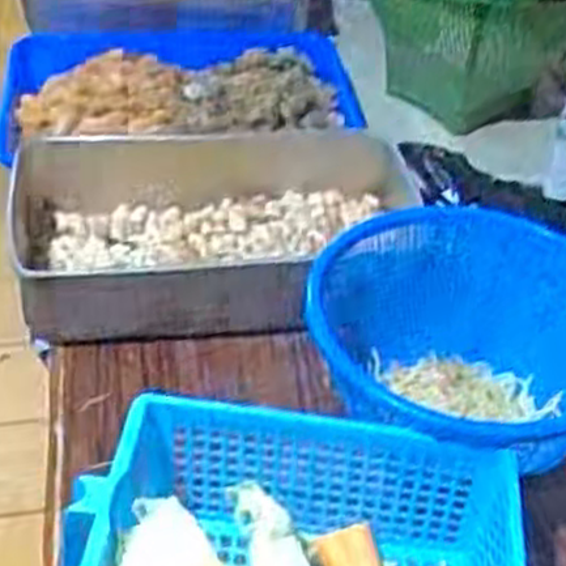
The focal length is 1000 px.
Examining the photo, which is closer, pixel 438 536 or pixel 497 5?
pixel 438 536

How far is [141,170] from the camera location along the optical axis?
92.2cm

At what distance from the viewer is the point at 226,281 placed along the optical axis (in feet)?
2.552

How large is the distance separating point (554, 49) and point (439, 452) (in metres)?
0.603

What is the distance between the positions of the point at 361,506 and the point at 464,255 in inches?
9.18

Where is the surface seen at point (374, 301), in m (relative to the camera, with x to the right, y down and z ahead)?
(0.074, 0.015, 0.809)

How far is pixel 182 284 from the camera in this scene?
765mm

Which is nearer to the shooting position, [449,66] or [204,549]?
[204,549]

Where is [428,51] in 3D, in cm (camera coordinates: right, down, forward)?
(15.4, -24.6, 106.3)

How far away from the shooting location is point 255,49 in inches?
44.26

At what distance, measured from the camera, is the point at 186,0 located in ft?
3.796

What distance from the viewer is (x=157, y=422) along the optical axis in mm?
645

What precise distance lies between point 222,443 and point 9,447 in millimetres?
1258

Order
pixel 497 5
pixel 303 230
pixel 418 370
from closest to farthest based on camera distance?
pixel 418 370 < pixel 303 230 < pixel 497 5

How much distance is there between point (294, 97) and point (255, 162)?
0.422 ft

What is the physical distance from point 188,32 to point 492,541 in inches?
28.57

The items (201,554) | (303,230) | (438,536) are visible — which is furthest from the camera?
(303,230)

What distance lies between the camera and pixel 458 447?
24.54 inches

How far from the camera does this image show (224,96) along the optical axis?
1.057 metres

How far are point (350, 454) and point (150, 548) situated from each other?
147 millimetres

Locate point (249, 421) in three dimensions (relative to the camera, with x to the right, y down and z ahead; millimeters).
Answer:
(-22, 89, 639)

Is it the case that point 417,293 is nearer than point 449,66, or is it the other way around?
point 417,293

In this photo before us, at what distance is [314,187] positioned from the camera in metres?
0.940
